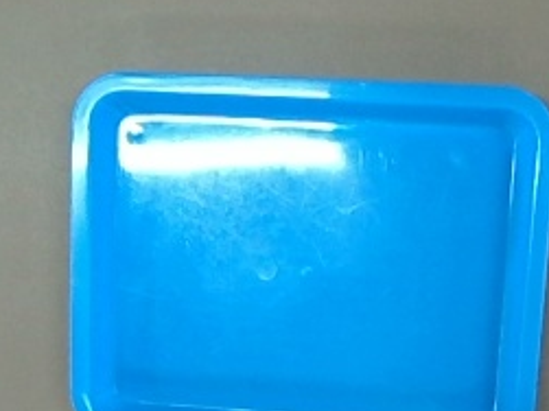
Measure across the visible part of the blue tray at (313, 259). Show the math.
Real size: about 33.1 cm
Opposite edges: (73, 248), (544, 283)
Size in pixels = sqrt((544 - 73)^2 + (283 - 248)^2) = 472 px
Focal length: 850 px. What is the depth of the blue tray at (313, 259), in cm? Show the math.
Depth = focal length * real size / size in pixels = 850 * 33.1 / 472 = 59.6 cm
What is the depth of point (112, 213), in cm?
62.1
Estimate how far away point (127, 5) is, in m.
0.601
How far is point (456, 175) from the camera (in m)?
0.596
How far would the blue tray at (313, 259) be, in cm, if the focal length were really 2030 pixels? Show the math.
Depth = focal length * real size / size in pixels = 2030 * 33.1 / 472 = 142.4 cm
